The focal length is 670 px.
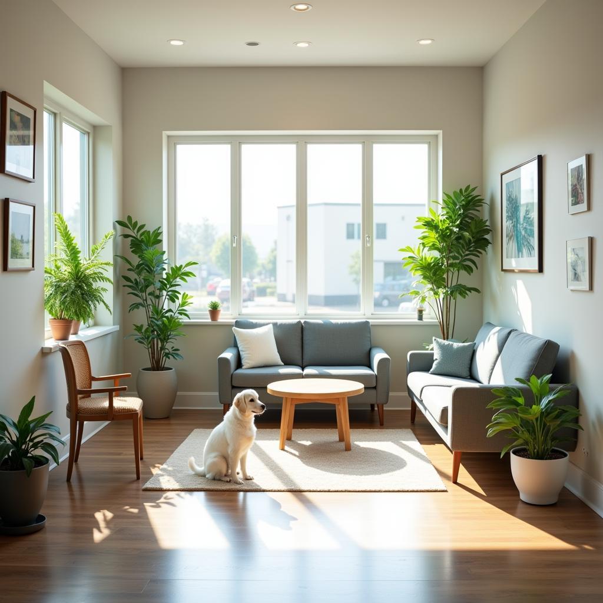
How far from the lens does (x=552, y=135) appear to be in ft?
15.2

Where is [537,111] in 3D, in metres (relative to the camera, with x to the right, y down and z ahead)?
(1.73, -1.40, 4.93)

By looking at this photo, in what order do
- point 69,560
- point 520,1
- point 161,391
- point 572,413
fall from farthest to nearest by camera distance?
point 161,391
point 520,1
point 572,413
point 69,560

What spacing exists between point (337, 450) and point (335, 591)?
2209mm

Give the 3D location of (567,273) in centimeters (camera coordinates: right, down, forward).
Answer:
(172, -18, 432)

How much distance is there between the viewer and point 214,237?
6805mm

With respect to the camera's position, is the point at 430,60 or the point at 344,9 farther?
the point at 430,60

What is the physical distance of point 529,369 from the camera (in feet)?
14.2

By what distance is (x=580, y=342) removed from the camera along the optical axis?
416cm

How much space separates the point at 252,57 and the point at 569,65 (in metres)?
2.92

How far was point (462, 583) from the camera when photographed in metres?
2.90

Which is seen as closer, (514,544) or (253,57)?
(514,544)

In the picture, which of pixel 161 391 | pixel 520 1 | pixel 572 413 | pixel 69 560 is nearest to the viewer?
pixel 69 560

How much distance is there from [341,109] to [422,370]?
2610 millimetres

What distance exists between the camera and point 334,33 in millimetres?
5496

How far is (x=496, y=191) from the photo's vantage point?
19.8ft

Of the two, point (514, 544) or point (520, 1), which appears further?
point (520, 1)

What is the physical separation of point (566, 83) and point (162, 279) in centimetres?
378

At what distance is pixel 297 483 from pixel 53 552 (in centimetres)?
156

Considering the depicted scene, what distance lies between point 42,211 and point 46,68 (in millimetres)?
1007

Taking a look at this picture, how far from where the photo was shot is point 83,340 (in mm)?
5395

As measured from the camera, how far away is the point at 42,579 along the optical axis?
295 centimetres

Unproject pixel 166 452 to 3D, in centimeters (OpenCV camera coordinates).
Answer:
(-101, 113, 502)
